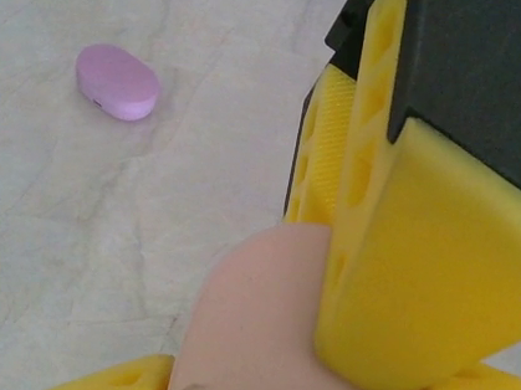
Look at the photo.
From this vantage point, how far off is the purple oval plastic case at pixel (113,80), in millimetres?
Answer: 331 mm
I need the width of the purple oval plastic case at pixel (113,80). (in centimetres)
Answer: 4.2 cm
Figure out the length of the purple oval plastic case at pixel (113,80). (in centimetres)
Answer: 6.0 cm
